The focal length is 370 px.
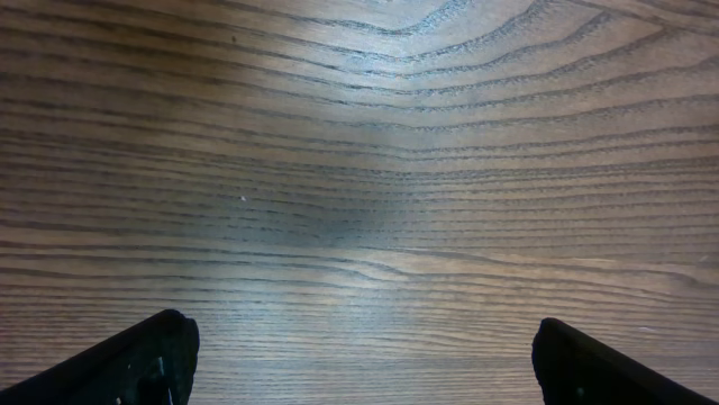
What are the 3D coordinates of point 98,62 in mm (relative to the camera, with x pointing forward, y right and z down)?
(129, -94, -50)

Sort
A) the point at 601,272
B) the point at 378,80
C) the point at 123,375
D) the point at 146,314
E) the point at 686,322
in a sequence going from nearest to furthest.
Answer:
the point at 123,375 → the point at 378,80 → the point at 146,314 → the point at 601,272 → the point at 686,322

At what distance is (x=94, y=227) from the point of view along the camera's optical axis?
151 mm

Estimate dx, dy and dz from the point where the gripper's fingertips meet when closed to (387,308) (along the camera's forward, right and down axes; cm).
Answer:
(10.0, 1.5, 2.3)

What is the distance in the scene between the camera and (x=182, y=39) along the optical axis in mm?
131

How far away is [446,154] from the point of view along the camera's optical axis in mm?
166

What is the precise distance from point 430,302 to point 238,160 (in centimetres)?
12.4

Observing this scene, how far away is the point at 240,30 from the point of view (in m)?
0.133

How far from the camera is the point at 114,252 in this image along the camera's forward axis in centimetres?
15.7

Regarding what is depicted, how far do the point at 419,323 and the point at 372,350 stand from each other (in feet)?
0.101

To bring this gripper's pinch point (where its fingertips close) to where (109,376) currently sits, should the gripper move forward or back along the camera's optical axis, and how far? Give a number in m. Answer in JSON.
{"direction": "back", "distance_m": 0.028}

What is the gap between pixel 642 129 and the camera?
17.9 cm

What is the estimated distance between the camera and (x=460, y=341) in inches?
8.47

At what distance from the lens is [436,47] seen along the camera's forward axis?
0.483 feet

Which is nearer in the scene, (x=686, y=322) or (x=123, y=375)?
(x=123, y=375)

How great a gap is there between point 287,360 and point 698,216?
0.248 metres

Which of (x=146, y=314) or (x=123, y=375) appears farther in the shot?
(x=146, y=314)

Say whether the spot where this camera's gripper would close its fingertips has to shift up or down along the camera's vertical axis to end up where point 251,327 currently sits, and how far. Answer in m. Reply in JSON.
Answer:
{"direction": "down", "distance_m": 0.029}

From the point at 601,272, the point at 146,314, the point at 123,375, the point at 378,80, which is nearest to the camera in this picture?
the point at 123,375

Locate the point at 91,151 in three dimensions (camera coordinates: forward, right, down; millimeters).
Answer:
(140, -104, -20)

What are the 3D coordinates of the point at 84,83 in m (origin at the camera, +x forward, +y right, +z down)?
(0.131, -0.100, -0.043)

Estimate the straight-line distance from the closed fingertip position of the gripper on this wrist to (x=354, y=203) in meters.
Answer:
0.080

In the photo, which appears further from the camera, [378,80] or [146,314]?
[146,314]

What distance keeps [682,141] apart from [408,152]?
0.481ft

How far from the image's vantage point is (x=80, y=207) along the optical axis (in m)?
0.147

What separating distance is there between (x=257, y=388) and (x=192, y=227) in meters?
0.103

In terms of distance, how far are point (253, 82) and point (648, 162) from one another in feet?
0.651
